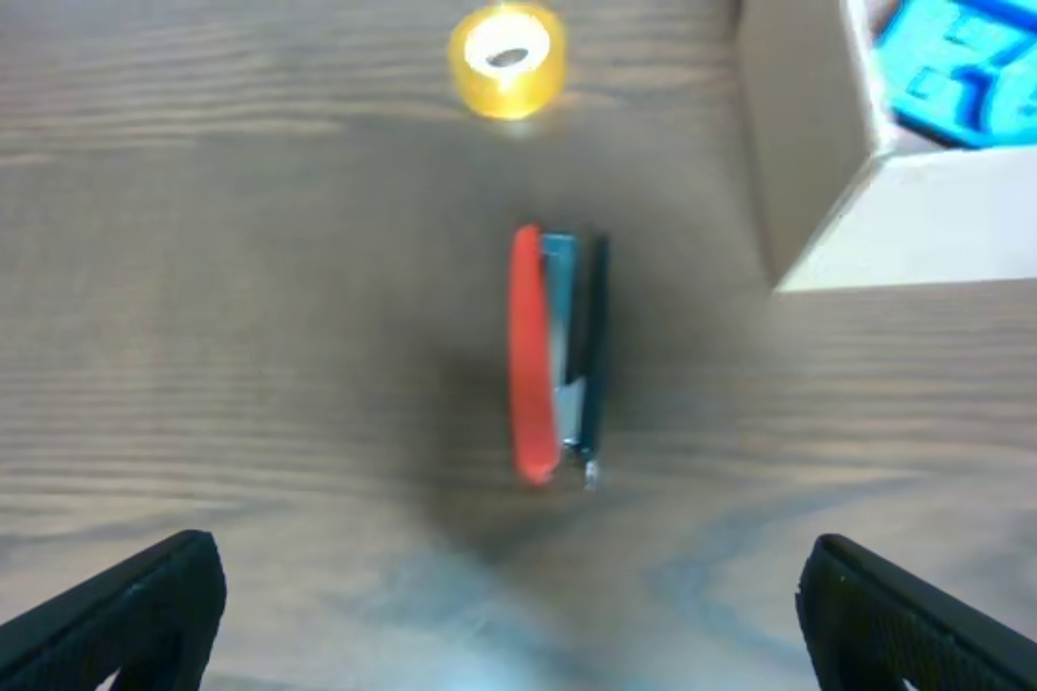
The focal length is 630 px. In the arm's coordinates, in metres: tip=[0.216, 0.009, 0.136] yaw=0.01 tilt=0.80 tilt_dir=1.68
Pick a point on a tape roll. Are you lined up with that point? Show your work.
Tape roll: at (507, 41)
Where the gripper would land, going straight down: (540, 566)
Gap right in the image ≈ -0.013 m
Gap up in the image ≈ 0.234 m
Image right, in the arm's axes = (cos(yaw), sin(yaw)) = (cos(0.01), sin(0.01)) = (1.000, 0.010)
Image up, in the arm's axes = (-sin(yaw), cos(yaw)) = (-0.010, 1.000)
Move = gap right · image right + gap up · image up = -0.013 · (1.000, 0.010) + 0.234 · (-0.010, 1.000) = (-0.015, 0.234) m
Target = tip + move = (0.216, 0.009) + (-0.015, 0.234) = (0.201, 0.243) m
Length of the move = √((-0.015)² + 0.234²) = 0.234 m
Lined up (within 0.02 m)? 0.234 ≥ 0.02, so no
